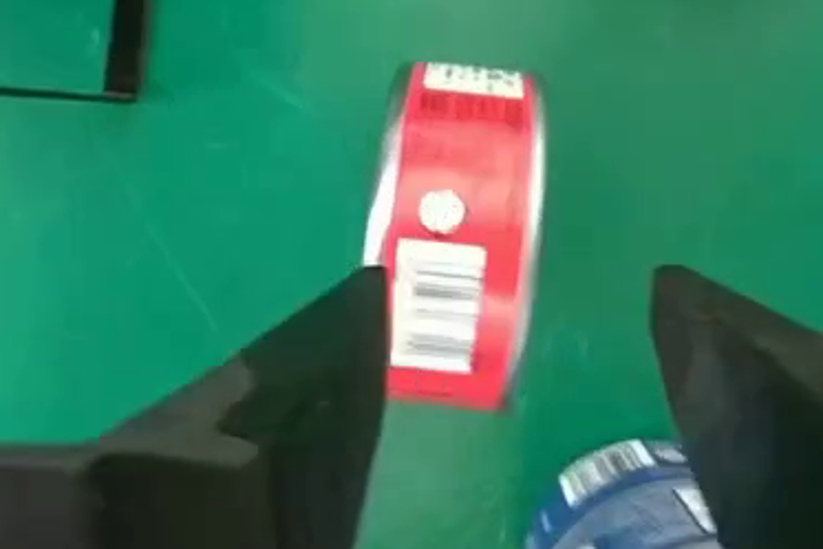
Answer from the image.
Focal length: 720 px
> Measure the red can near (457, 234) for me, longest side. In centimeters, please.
approximately 7.3 cm
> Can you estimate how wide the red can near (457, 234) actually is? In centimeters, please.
approximately 2.8 cm
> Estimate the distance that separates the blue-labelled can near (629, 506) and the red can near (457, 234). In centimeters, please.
approximately 10.8 cm
